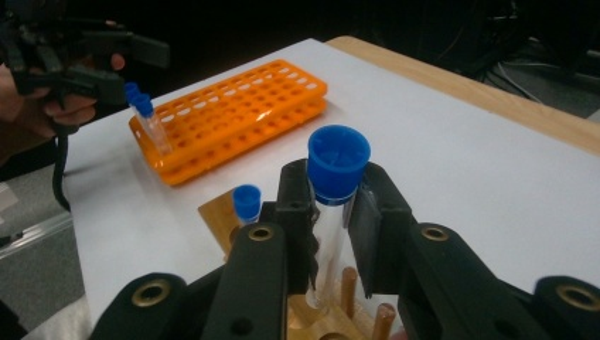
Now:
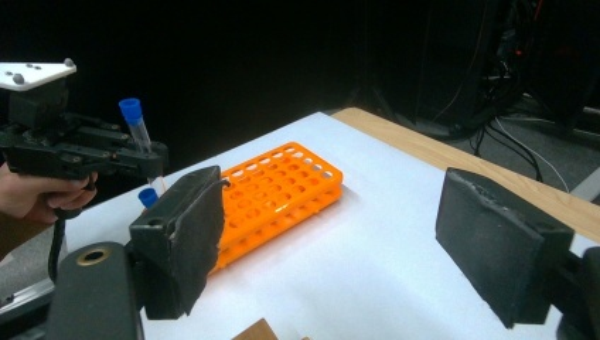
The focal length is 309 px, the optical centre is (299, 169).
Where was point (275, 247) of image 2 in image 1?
[259, 154]
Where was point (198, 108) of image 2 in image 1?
[189, 45]
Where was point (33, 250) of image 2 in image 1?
[36, 192]
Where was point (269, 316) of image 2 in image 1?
hidden
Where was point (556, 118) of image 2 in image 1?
[560, 61]
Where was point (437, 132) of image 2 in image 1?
hidden
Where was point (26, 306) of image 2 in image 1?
[34, 241]
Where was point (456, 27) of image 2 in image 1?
out of view
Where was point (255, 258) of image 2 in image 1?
[240, 163]
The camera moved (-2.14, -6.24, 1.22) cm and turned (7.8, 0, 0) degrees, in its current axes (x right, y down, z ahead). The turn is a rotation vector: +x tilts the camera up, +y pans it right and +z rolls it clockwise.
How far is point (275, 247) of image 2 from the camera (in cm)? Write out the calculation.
Same point in image 1: (259, 154)
Lens distortion: small
Without the rotation = (259, 154) rotated by (-7.8, 0, 0) degrees = (259, 196)
Disparity in y = 196 - 247 = -51 px
Pixels from centre = 196 - 169 = 27 px
Depth = (focal length * move down - pixels from centre * move ahead) / disparity = (309 * (-6.24) - 27 * 1.22) / (-51) = (-1928.16 - 32.94) / (-51) = -1961.1 / (-51) = 38.5 cm
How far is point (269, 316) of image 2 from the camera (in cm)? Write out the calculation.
Same point in image 1: hidden, so can't triangulate
Estimated depth: about 31.2 cm
